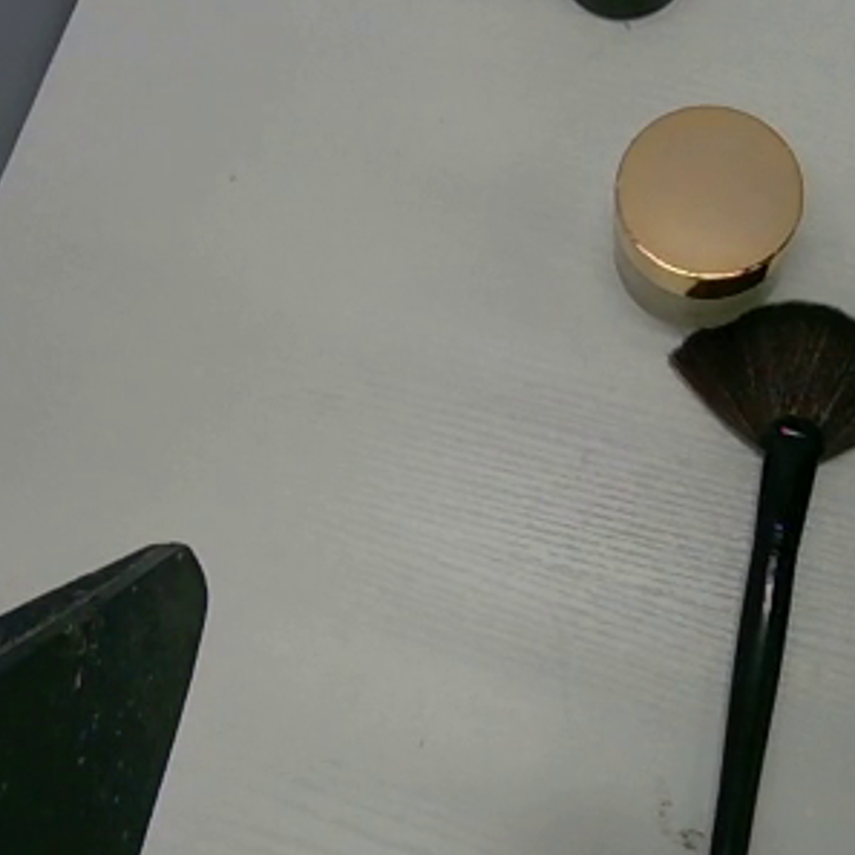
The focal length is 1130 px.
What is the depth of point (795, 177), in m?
0.33
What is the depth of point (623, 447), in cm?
35.5
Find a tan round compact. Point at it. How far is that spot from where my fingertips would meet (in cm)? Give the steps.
Where the fingertips would meet: pixel (531, 573), depth ~ 14.9 cm
Tan round compact: pixel (709, 179), depth ~ 32.5 cm
Forward = object depth - fingertip depth = 32.5 - 14.9 = 17.6 cm
Right of the fingertips ~ 4.5 cm
Down from the fingertips ~ -9.4 cm
Distance = sqrt(forward**2 + right**2 + down**2) = sqrt(17.6**2 + 4.5**2 + (-9.4)**2) = 20.5 cm
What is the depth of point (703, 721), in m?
0.34
